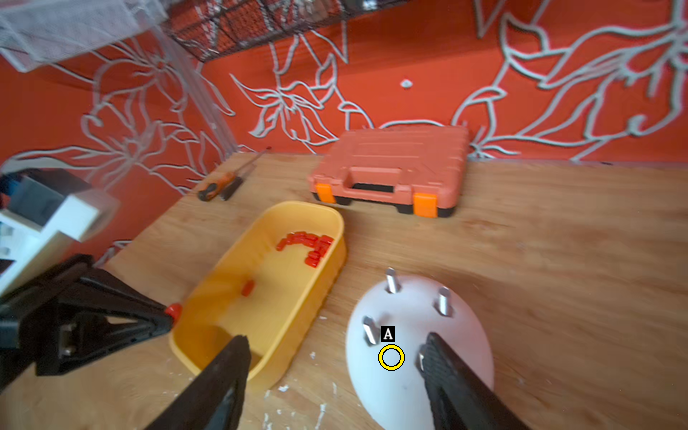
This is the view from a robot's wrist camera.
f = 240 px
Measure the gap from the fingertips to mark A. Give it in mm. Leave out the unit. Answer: 94
